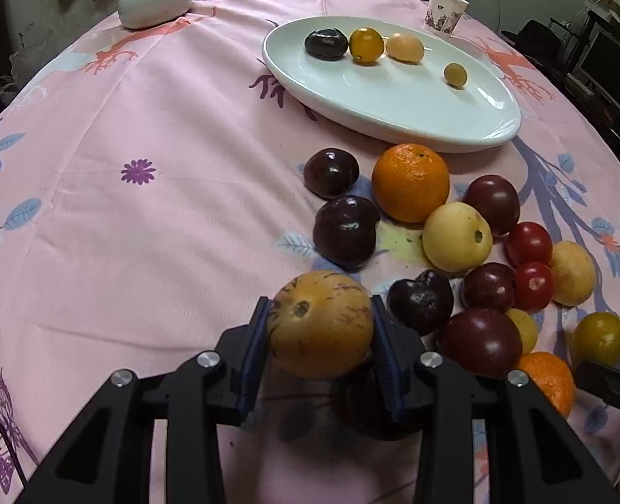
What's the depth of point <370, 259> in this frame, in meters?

The camera is 0.155 m from point <370, 259>.

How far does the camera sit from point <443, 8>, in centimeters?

Close to 33.6 cm.

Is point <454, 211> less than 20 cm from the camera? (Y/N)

Y

